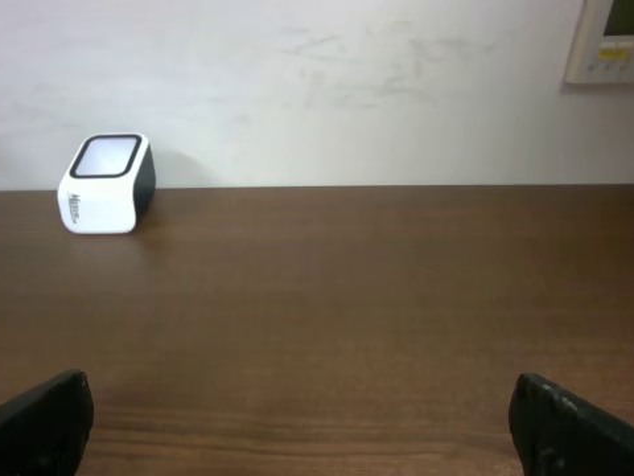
Along the camera's viewing axis, the scanner at pixel 107,184 is 49 cm out.
The spot at 595,95 has a depth from the camera of 58 cm.
The spot at 4,234 is at a depth of 51 cm.
The depth of the spot at 614,187 exceeds that of the spot at 489,390 by 32 cm.
From where the picture was taken, the spot at 573,246 is about 49 cm away.
The estimated depth of the spot at 588,233 from the camera is 51 cm.
In this image, the depth of the spot at 427,20 is roughly 53 cm.
